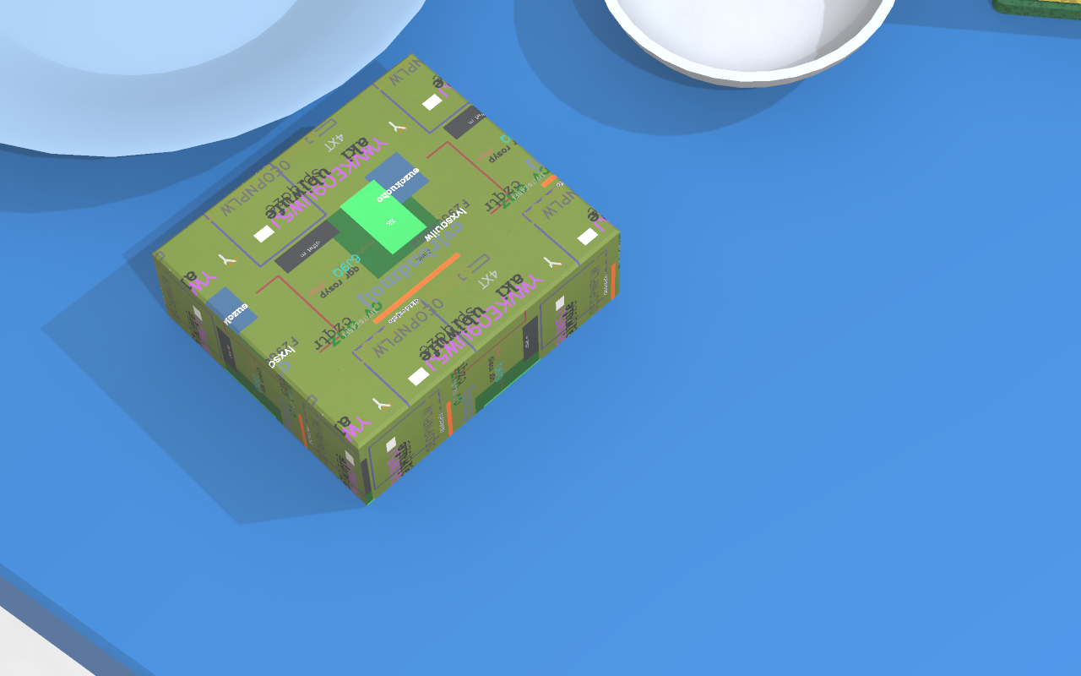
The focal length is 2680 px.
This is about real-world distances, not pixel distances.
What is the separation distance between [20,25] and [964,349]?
0.859 ft

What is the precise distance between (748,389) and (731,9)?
0.113 meters

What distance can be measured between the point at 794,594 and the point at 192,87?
206 millimetres

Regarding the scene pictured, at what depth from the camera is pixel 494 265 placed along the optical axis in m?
0.639

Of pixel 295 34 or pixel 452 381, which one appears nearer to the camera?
pixel 452 381

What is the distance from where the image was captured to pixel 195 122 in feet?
2.217

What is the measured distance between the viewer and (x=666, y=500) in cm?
64.1

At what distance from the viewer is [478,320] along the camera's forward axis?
2.071 feet

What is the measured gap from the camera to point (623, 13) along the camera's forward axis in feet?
2.254

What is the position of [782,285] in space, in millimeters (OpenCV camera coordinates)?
(61, -13, 670)

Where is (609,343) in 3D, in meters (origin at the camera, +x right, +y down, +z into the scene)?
(0.017, 0.001, 0.663)

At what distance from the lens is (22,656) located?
1315 millimetres

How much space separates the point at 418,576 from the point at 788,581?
0.087 meters

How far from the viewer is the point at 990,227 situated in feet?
2.225

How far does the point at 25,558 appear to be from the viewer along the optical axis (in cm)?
63.6

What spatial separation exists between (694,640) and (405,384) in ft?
0.294

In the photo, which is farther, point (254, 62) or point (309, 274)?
point (254, 62)

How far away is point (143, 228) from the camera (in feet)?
2.237

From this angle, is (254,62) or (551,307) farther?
(254,62)

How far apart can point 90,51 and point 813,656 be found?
0.820 ft

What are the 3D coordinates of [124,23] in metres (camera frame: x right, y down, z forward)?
(-0.110, -0.083, 0.710)
